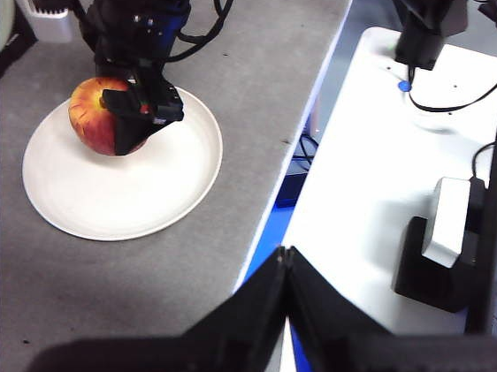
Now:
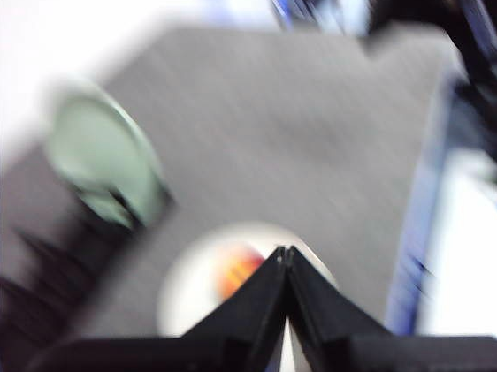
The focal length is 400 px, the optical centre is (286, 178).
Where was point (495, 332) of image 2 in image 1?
[378, 196]
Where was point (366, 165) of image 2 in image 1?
[274, 31]
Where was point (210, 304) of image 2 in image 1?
[92, 166]
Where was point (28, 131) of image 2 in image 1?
out of view
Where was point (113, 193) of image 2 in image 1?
out of view
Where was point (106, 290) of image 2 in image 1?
out of view
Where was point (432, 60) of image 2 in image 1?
out of view
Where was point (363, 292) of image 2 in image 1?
[261, 158]
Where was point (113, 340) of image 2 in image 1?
on the gripper
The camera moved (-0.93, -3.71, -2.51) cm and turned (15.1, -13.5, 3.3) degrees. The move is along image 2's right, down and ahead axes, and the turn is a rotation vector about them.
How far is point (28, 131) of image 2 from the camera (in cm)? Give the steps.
Same point in image 1: out of view, so can't triangulate
Estimated depth ~ 82.2 cm
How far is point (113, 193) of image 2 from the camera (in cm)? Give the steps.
Same point in image 1: out of view, so can't triangulate
Estimated depth ~ 56.8 cm
